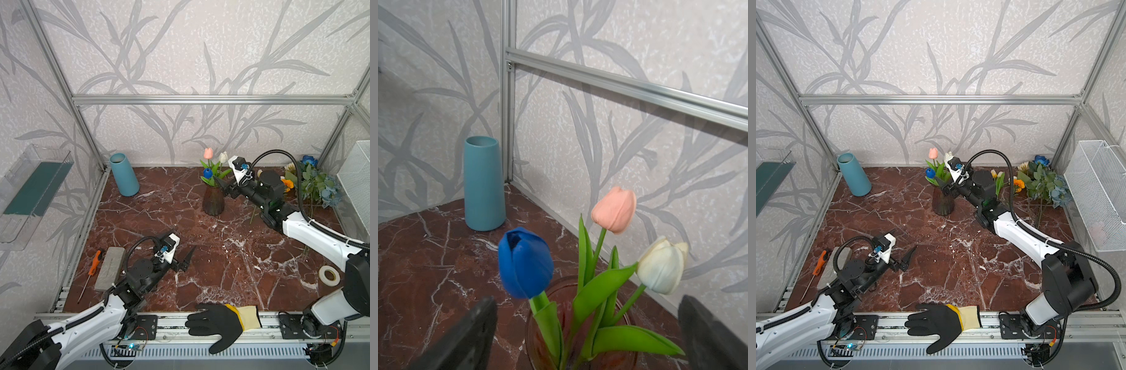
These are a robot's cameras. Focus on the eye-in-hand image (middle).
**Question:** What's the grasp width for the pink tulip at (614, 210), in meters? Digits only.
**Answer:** 0.032

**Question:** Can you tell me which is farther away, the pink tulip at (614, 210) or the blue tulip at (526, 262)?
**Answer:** pink tulip

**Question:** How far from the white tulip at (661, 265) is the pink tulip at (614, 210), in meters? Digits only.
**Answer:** 0.058

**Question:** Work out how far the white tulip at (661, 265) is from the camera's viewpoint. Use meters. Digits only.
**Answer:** 0.161

